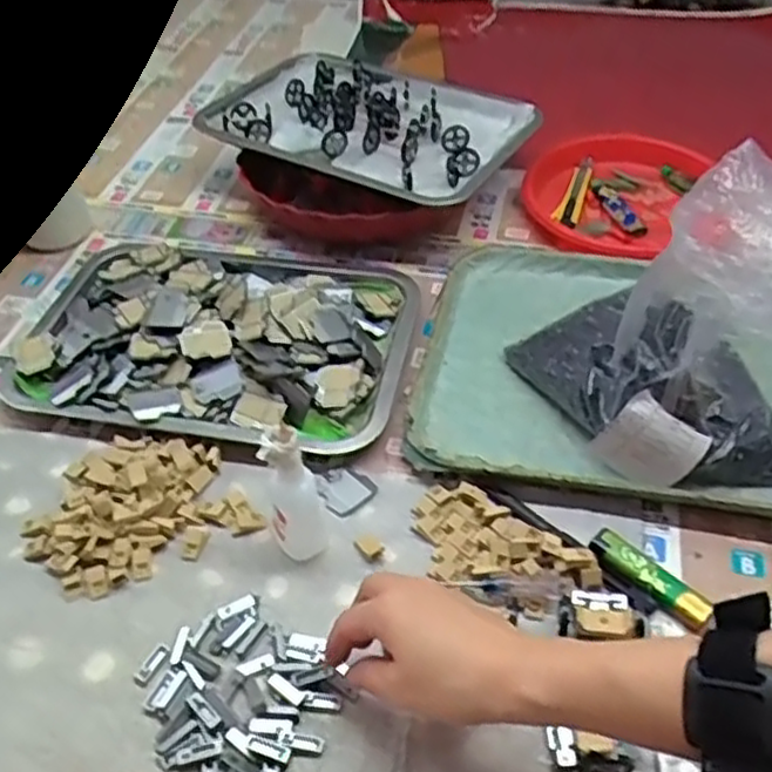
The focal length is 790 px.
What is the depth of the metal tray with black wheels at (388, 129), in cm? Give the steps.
Edges: (194, 125), (540, 114)
Real span ≈ 35.3 cm
Span in pixels = √((540 − 194)² + (125 − 114)²) = 346 px
Depth = focal length × real span / span in pixels = 790 × 35.3 / 346 = 80.6 cm
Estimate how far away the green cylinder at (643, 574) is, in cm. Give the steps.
Edges: (592, 537), (708, 621)
Real span ≈ 8.8 cm
Span in pixels = √((708 − 592)² + (621 − 537)²) = 143 px
Depth = focal length × real span / span in pixels = 790 × 8.8 / 143 = 48.6 cm
